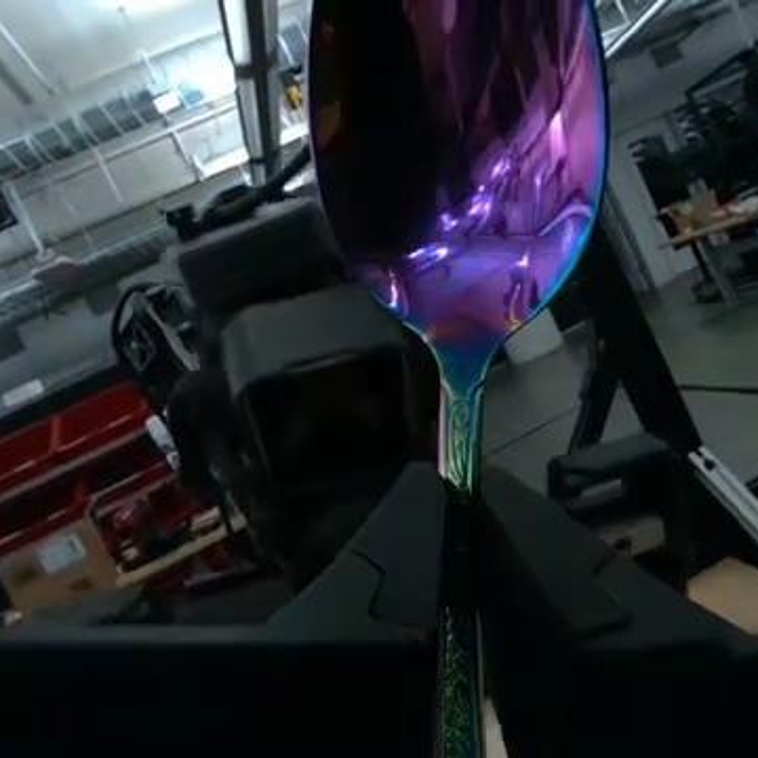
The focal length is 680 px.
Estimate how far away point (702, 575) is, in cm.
63.8
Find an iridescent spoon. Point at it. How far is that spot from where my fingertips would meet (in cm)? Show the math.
Where the fingertips would meet: pixel (469, 504), depth ≈ 11.0 cm
Iridescent spoon: pixel (455, 83), depth ≈ 9.7 cm
Ahead = object depth - fingertip depth = 9.7 - 11.0 = -1.3 cm
Right of the fingertips ≈ -0.3 cm
Down from the fingertips ≈ -6.2 cm
Total distance = √(ahead² + right² + down²) = √((-1.3)² + (-0.3)² + (-6.2)²) = 6.3 cm
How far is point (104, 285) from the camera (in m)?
4.640
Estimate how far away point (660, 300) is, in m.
5.728
